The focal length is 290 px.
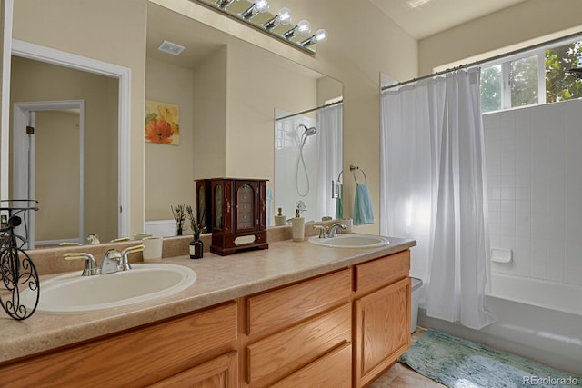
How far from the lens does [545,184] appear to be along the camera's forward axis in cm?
252

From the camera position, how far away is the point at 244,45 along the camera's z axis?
167cm

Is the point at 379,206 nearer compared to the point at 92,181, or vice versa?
the point at 92,181

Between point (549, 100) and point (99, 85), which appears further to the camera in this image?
point (549, 100)

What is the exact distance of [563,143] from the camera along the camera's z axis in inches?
95.9

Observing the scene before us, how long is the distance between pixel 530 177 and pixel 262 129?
97.4 inches

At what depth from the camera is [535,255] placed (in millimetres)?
2590

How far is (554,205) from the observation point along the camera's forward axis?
2479 millimetres

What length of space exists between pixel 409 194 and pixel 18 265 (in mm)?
2576

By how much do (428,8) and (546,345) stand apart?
2.72 m

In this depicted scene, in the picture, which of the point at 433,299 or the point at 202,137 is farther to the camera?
the point at 433,299

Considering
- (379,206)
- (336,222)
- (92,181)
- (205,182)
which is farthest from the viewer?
(379,206)

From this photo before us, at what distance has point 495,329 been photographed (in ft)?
6.84

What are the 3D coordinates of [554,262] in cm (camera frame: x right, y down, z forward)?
(226, 59, 249)

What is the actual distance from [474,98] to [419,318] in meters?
1.84

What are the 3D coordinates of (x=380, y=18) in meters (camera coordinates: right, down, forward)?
(0.81, -1.58, 2.61)

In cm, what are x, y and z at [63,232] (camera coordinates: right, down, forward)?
(-87, 15, 111)

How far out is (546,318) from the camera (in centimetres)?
187

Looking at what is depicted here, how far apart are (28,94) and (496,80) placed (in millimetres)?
3561

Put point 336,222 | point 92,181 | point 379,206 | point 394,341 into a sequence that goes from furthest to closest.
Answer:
point 379,206 → point 336,222 → point 394,341 → point 92,181

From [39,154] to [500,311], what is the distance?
9.22 ft

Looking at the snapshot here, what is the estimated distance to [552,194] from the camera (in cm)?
249

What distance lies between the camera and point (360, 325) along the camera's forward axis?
1445mm
